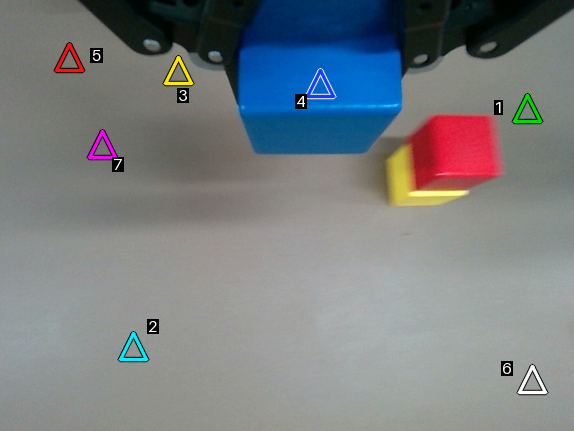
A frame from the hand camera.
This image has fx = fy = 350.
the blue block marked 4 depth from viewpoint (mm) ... 109
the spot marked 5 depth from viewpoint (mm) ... 352
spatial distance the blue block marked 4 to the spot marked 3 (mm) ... 297
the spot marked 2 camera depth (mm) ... 312
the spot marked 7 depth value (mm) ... 340
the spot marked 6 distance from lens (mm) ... 330
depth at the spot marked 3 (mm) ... 358
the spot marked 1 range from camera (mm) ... 377
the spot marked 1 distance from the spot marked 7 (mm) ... 450
